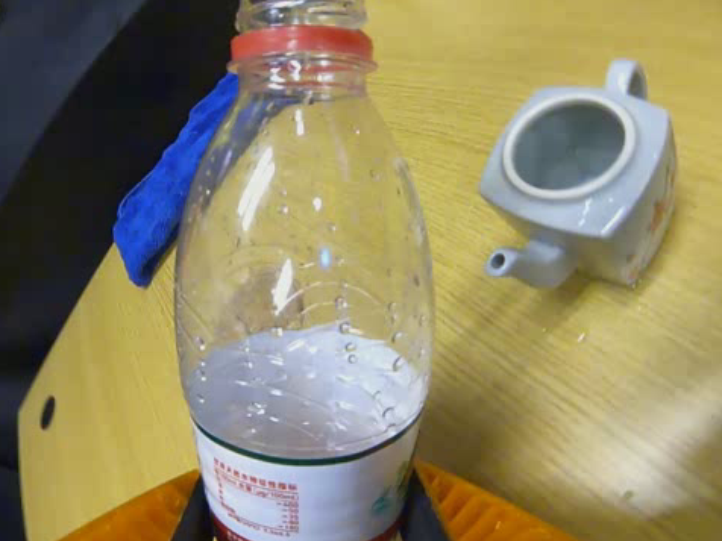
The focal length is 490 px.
[request] Please report the distance between the lens and the point at (x=205, y=502). Use centimeters.
[reply] 11.5
[request] Estimate the camera's range to the point at (x=260, y=514). Use centimeters.
[reply] 9.4
[request] Nearer to camera: the point at (x=337, y=46), or the point at (x=73, y=129)?
[reply] point at (x=337, y=46)
[request] Ranking the point at (x=240, y=434) and the point at (x=448, y=497) by distance from the camera, which comes out farther?
[reply] point at (x=448, y=497)
